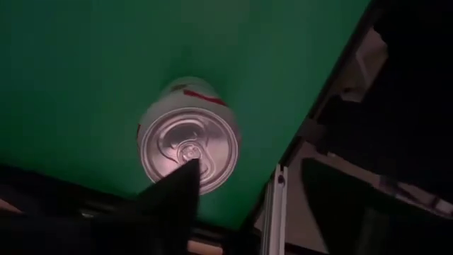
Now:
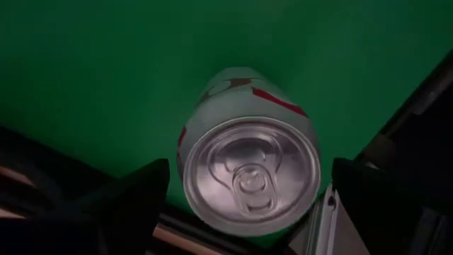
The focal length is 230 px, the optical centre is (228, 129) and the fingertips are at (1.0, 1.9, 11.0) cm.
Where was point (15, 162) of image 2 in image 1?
out of view
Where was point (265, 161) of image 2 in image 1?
[198, 139]
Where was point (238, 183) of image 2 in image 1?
[181, 156]
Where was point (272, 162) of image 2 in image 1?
[203, 139]
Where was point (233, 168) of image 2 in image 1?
[176, 146]
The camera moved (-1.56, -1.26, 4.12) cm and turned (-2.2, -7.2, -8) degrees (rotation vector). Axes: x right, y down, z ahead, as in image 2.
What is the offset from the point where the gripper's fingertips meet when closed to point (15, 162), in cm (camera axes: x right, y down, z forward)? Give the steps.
Match in image 1: out of view, so can't triangulate
Depth ~ 19.9 cm
Right of the camera ~ -18.7 cm
Down from the camera ~ 2.9 cm
From the fingertips = (right, down, depth) - fingertips = (-18.7, 2.9, 19.9) - (1.0, 1.9, 11.0) = (-19.7, 1.0, 8.9) cm
Between the fingers? no
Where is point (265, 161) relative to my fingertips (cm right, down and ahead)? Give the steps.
Match in image 1: (198, 139)
Lens distortion: small
Corrected for the turn = (198, 139) rotated by (2.2, 7.2, 8) degrees = (227, 128)
Disparity in x = 227 - 265 = -38 px
Pixels from centre = 227 - 228 = -1 px
Depth = (focal length * move right - pixels from centre * move ahead) / disparity = (230 * (-1.56) - (-1) * 4.12) / (-38) = (-358.8 - (-4.12)) / (-38) = -354.68 / (-38) = 9.3 cm
Right of the camera = (x - centre x) * depth / focal length = (265 - 228) * 9.3 / 230 = 1.5 cm
Down from the camera = (y - centre y) * depth / focal length = (161 - 129) * 9.3 / 230 = 1.3 cm
From the fingertips = (right, down, depth) - fingertips = (1.5, 1.3, 9.3) - (1.0, 1.9, 11.0) = (0.5, -0.6, -1.7) cm
Between the fingers? maybe
